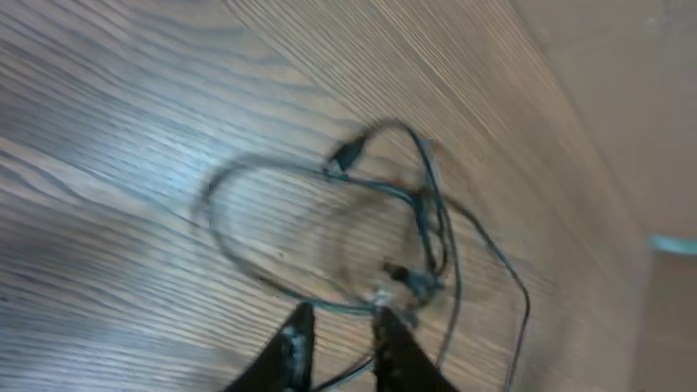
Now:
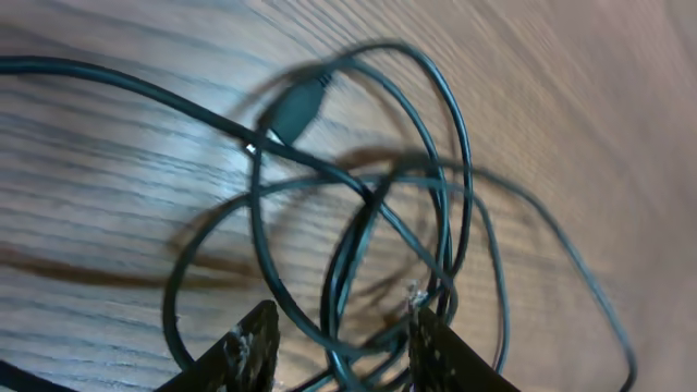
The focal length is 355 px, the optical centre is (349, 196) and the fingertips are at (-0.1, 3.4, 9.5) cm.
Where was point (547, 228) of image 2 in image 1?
[470, 221]
